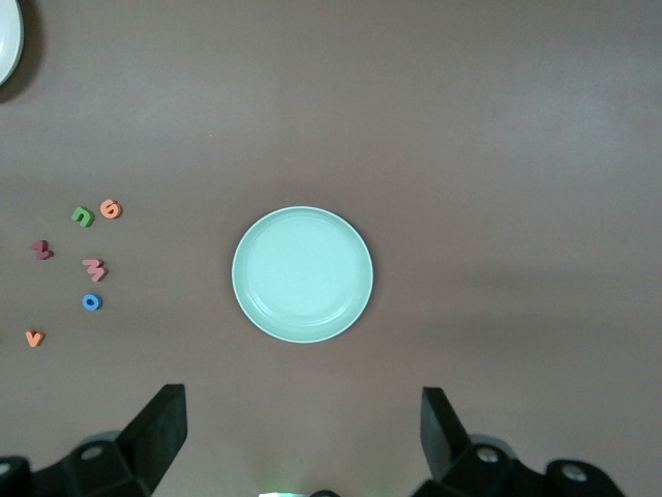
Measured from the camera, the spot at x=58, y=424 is 65.1 centimetres away.
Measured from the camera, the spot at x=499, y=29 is 52.1 centimetres away.
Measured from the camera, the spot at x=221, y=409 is 63.8 centimetres away.
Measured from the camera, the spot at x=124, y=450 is 11.3 centimetres away.
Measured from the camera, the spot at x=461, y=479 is 9.5 centimetres away.
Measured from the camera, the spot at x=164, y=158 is 56.3 centimetres away.
